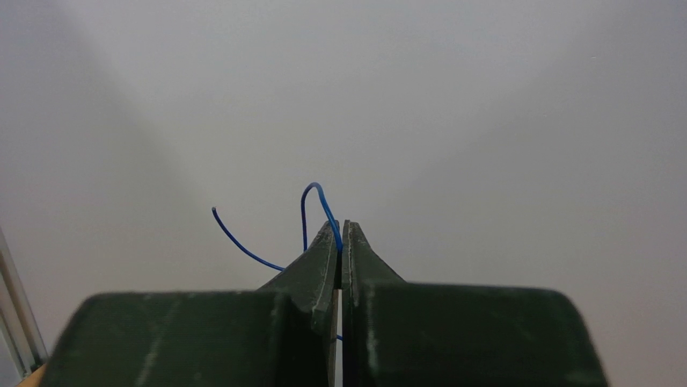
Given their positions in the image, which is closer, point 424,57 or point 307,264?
point 307,264

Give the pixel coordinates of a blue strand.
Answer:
(332,223)

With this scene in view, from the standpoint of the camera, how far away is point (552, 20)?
0.282 metres

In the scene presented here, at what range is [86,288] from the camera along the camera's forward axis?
522 mm

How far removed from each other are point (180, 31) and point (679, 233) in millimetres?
516

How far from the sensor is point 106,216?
464mm

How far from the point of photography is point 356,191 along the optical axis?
36.9 cm

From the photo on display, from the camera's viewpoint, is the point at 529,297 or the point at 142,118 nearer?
the point at 529,297

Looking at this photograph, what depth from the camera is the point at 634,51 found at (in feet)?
0.905

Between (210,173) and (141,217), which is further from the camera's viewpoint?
(141,217)

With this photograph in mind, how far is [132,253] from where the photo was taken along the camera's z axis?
18.73 inches

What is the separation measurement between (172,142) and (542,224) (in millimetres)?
409

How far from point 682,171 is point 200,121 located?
1.519 ft

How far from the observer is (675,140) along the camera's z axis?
28.8 centimetres

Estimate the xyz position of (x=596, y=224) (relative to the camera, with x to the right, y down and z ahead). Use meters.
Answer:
(0.243, 0.030, 0.323)

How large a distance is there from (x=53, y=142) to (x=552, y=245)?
0.601 m

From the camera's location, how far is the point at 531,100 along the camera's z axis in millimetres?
304

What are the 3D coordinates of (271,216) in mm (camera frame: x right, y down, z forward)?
(-78, 28, 404)
